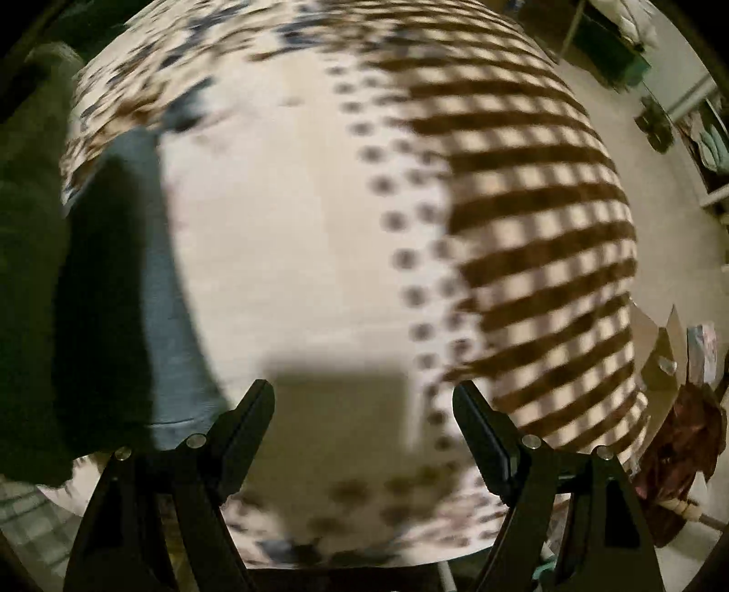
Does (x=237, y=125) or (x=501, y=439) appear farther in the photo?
(x=237, y=125)

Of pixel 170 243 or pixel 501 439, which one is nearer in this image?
pixel 501 439

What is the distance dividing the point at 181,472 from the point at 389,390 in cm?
13.8

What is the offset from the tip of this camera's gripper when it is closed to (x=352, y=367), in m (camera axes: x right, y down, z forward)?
(-0.007, 0.001, 0.044)

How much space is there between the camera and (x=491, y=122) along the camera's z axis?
0.167m

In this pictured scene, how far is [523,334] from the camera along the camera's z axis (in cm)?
17.5

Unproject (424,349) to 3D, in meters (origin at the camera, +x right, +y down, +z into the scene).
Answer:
(0.040, 0.026, 0.174)

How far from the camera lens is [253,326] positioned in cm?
17.2

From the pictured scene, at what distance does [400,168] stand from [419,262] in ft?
0.214

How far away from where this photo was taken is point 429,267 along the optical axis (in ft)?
0.563

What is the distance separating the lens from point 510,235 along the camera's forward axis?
0.563 ft

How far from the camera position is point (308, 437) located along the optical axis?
17.4 centimetres

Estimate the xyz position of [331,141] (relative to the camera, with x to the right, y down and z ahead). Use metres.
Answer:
(-0.021, -0.116, 0.169)

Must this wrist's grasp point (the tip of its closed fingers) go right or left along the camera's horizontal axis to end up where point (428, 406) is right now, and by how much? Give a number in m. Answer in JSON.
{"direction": "right", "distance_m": 0.044}

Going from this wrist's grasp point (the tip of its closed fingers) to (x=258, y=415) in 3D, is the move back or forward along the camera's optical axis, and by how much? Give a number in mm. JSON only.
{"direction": "back", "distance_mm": 38}

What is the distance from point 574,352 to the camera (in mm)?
176

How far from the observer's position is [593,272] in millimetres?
174

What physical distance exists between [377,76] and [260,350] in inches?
8.91

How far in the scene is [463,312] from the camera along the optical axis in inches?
6.83

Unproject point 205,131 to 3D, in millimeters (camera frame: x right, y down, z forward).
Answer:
(-129, -146, 170)

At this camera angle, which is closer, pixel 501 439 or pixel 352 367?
pixel 501 439

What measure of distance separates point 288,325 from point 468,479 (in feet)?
0.585

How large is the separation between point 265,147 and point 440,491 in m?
0.292

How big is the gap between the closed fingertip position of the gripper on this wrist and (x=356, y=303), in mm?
58

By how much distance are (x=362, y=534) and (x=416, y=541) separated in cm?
5.0
